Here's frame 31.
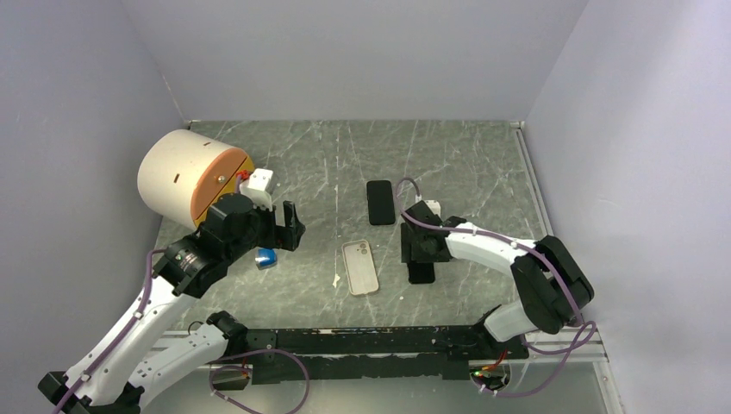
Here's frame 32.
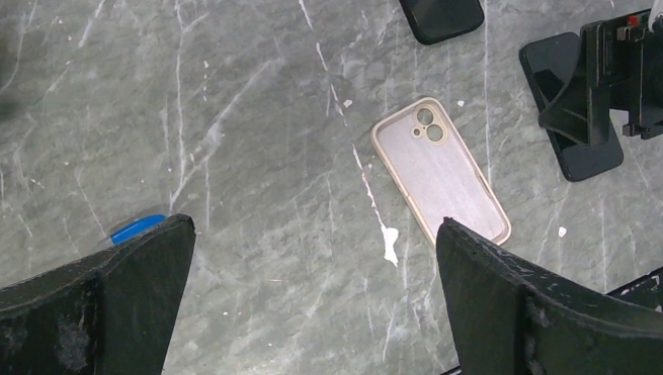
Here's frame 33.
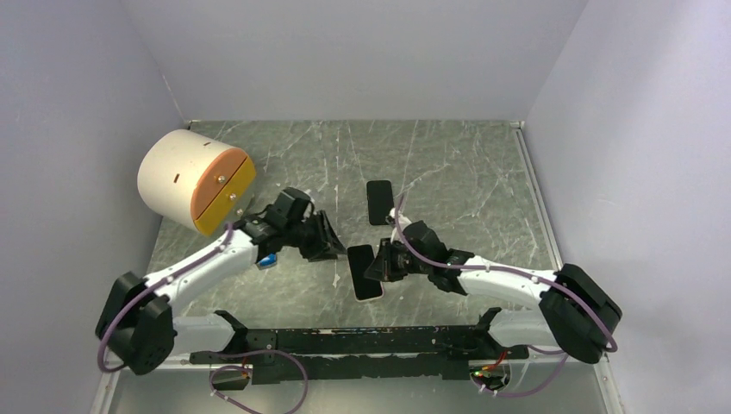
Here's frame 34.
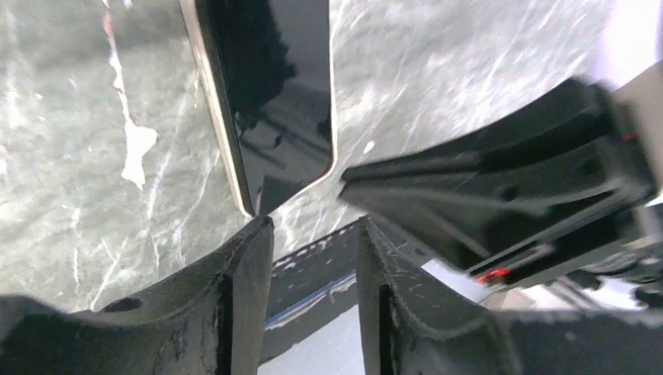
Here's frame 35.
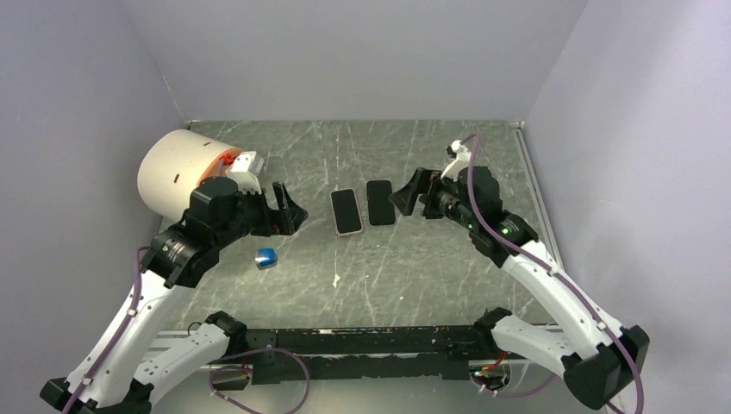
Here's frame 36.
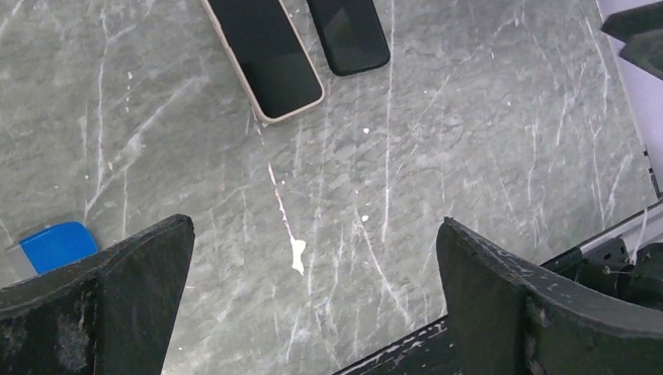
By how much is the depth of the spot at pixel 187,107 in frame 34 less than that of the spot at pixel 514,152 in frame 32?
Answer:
20.6 centimetres.
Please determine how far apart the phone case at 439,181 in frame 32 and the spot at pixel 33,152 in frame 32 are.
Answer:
34.2 centimetres.
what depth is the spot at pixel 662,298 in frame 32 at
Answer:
44.1 centimetres.
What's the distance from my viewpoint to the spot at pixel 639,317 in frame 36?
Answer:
6.8 centimetres.
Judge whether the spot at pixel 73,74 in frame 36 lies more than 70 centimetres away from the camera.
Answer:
No.
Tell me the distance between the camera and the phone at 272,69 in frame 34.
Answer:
21.5 centimetres.
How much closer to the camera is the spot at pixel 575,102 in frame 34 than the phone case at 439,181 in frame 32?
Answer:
22.3 centimetres.
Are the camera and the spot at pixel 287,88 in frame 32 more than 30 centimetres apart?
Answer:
Yes.
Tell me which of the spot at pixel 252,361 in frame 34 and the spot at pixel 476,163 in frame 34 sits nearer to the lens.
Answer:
The spot at pixel 252,361 in frame 34.
